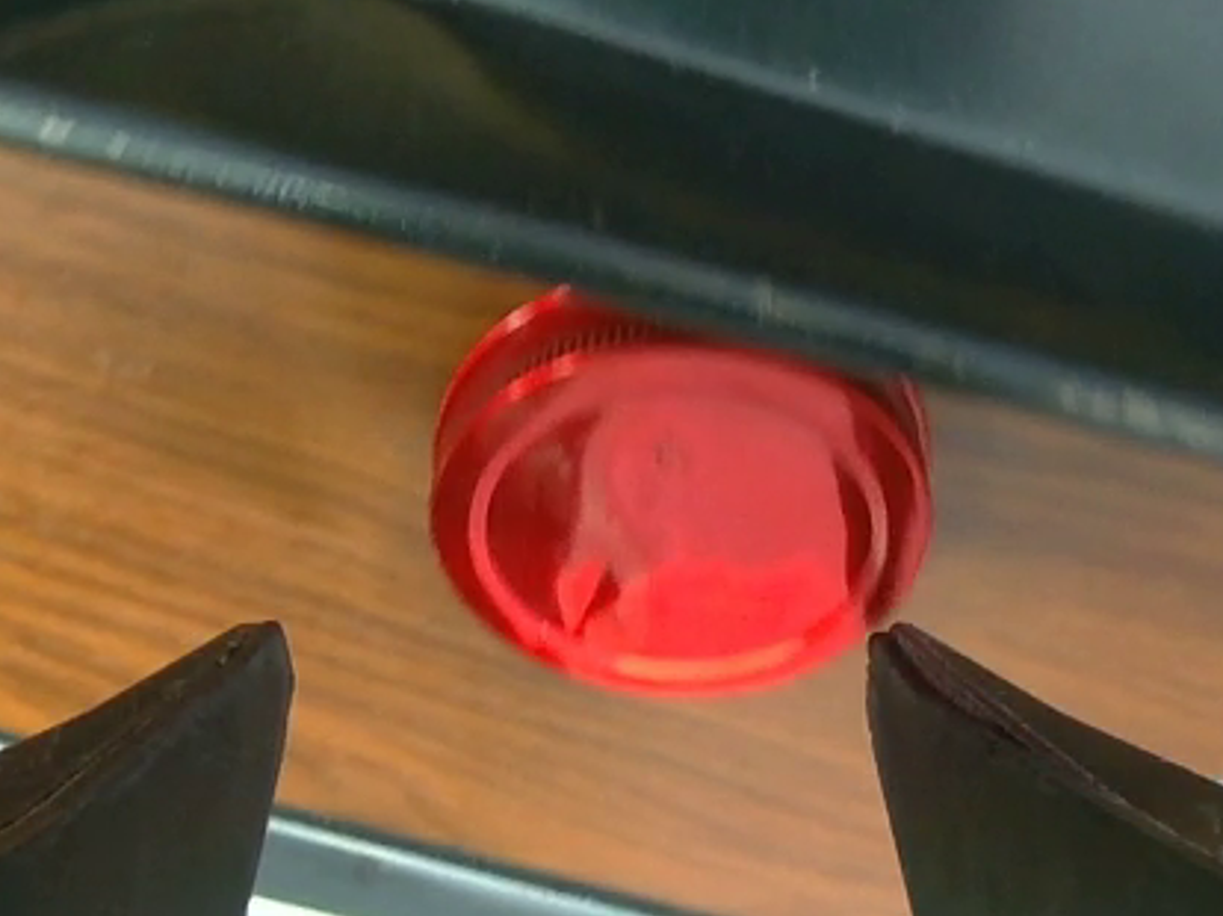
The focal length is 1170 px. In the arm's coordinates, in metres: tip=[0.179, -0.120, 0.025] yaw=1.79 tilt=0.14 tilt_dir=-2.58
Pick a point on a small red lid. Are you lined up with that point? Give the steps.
Small red lid: at (677, 524)
Spot straight below the gripper: (575, 591)
Error right in the picture: about 0.013 m
Error up in the picture: about 0.012 m
Picture right, in the arm's axes = (cos(yaw), sin(yaw)) = (cos(1.79), sin(1.79)) = (-0.217, 0.976)
Picture up, in the arm's axes = (-sin(yaw), cos(yaw)) = (-0.976, -0.217)
Move = error right * picture right + error up * picture up = 0.013 * (-0.217, 0.976) + 0.012 * (-0.976, -0.217) = (-0.015, 0.010) m
Goal = tip + move = (0.179, -0.120) + (-0.015, 0.010) = (0.164, -0.110) m
Length of the move = sqrt((-0.015)^2 + 0.010^2) = 0.018 m
Lined up (within 0.02 m)? 0.018 < 0.02, so yes
